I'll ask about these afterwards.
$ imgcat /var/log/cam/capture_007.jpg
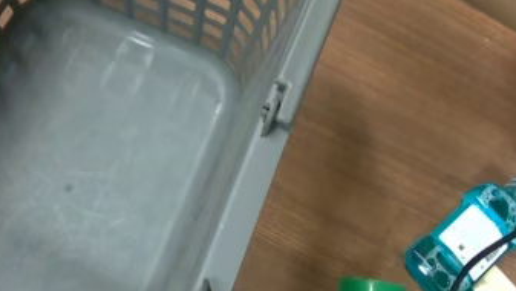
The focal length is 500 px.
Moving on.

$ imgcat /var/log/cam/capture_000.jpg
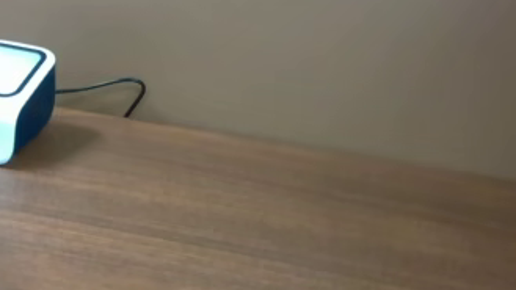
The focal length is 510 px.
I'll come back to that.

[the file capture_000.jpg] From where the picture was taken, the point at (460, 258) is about 48.4 cm away.
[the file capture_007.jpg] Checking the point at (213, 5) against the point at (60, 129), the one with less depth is the point at (213, 5).
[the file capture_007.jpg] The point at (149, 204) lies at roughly 49.2 cm from the camera.
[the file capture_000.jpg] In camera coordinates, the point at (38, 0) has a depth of 57.4 cm.
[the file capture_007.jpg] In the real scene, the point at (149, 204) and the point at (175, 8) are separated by 19.0 cm, point to point.
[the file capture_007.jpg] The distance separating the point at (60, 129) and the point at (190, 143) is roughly 12.7 cm.
